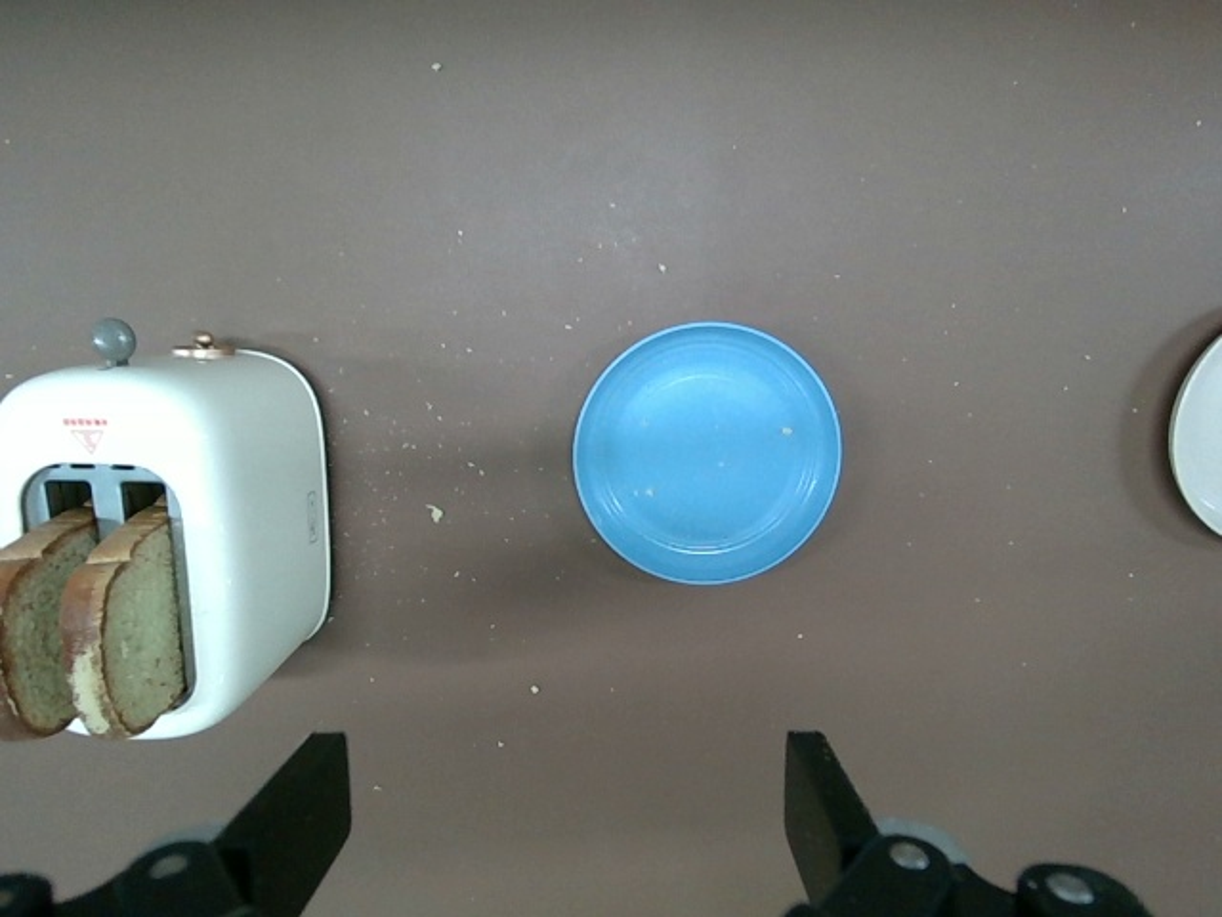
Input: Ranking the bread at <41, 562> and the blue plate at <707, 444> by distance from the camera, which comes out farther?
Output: Looks like the blue plate.
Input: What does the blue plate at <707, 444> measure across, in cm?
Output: I'd say 19.8cm.
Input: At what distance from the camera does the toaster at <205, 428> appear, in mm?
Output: Roughly 411mm.
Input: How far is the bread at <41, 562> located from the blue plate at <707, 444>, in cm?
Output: My estimate is 41.5cm.
